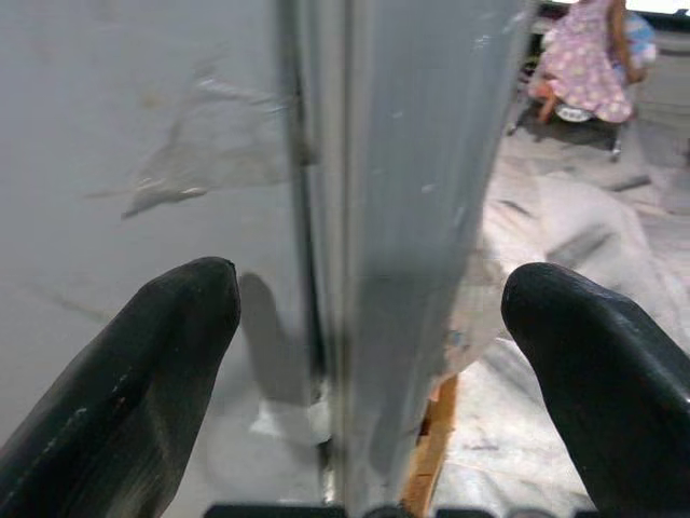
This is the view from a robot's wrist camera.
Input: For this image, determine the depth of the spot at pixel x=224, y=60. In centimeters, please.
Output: 8.8 cm
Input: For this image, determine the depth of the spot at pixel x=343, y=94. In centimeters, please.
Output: 9.4 cm
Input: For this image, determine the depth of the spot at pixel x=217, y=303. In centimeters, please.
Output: 9.0 cm
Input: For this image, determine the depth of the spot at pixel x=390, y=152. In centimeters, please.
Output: 8.9 cm
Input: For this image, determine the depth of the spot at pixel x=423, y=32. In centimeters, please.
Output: 7.7 cm
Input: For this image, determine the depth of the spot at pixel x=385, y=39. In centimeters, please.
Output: 7.6 cm
